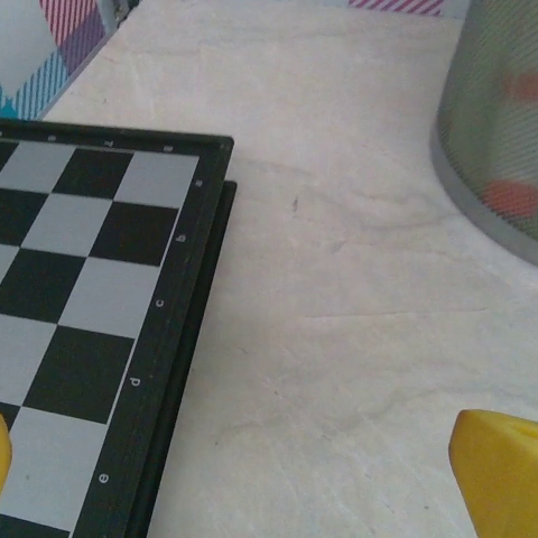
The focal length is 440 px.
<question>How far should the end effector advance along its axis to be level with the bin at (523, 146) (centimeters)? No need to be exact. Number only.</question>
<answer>15</answer>
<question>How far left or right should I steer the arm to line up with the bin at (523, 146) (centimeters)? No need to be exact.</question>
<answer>right by 15</answer>
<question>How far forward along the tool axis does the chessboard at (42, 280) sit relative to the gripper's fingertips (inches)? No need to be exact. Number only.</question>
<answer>5</answer>
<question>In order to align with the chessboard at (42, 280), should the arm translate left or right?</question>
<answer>left</answer>
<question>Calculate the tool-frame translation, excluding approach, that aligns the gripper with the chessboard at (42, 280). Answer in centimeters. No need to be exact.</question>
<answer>left by 9, down by 3</answer>
